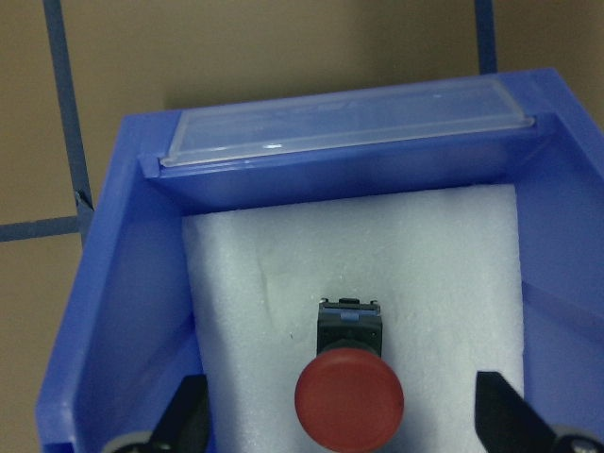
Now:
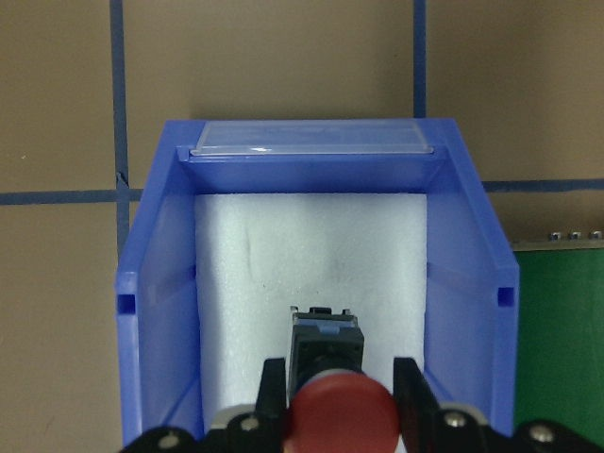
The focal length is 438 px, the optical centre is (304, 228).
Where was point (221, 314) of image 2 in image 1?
[236, 379]
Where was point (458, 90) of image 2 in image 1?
[542, 24]
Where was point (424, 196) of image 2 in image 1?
[511, 187]
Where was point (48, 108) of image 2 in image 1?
out of view
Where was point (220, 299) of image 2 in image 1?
[232, 359]
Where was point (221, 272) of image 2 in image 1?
[229, 322]
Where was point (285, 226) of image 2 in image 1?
[313, 249]
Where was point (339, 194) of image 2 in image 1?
[386, 197]
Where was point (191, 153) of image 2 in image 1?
[161, 164]
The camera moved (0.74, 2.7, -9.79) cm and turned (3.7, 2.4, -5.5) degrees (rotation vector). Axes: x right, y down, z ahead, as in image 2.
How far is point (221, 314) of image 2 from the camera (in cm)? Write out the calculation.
Match in image 1: (236, 379)
Lens distortion: small
Without the rotation = (236, 379) rotated by (-3.7, -2.4, 5.5) degrees = (199, 404)
Parallax in y = 404 - 314 = 90 px
Pixels from centre = 404 - 228 = 176 px
Depth = (focal length * move down - pixels from centre * move ahead) / parallax = (438 * 2.7 - 176 * (-9.79)) / 90 = (1182.6 - (-1723.04)) / 90 = 2905.64 / 90 = 32.3 cm
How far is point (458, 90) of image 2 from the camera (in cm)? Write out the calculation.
Match in image 1: (542, 24)
Lens distortion: small
Without the rotation = (542, 24) rotated by (-3.7, -2.4, 5.5) degrees = (529, 83)
Parallax in x = 529 - 458 = 71 px
Pixels from centre = 529 - 304 = 225 px
Depth = (focal length * move right - pixels from centre * move ahead) / parallax = (438 * 0.74 - 225 * (-9.79)) / 71 = (324.12 - (-2202.75)) / 71 = 2526.87 / 71 = 35.6 cm
